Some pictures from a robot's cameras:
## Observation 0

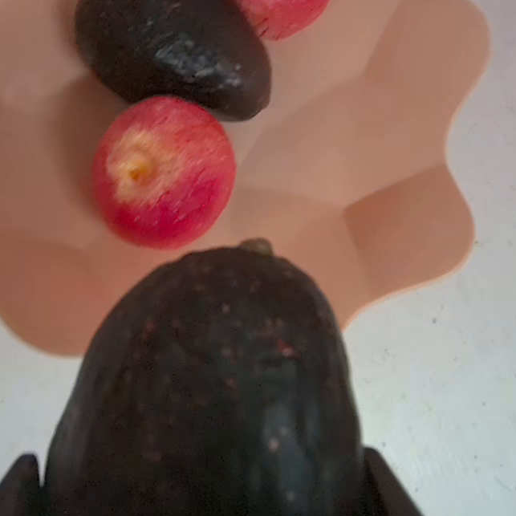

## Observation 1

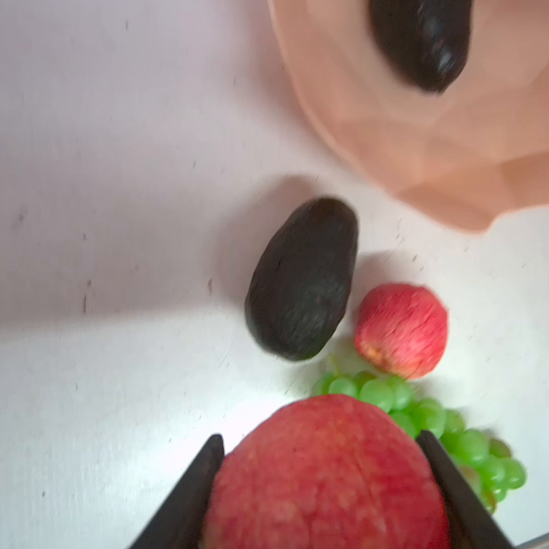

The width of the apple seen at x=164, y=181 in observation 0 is 0.055 meters.
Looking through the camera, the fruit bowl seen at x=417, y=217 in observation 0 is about 0.241 meters away.
